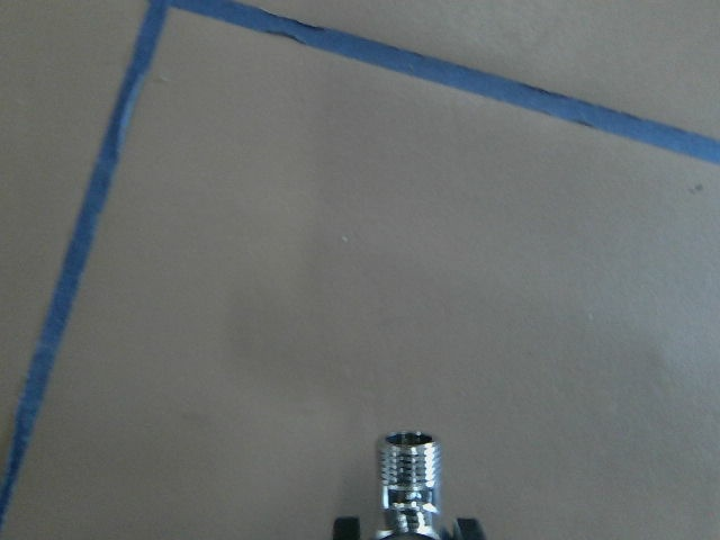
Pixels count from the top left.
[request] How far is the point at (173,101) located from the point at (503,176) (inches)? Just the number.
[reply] 5.8
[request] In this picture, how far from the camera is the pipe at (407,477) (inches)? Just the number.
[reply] 5.9
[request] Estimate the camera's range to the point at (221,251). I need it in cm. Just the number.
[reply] 22.3
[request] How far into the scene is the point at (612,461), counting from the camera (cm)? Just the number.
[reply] 21.5
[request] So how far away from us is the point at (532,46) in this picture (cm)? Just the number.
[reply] 22.4
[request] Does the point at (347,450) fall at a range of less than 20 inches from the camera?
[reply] yes
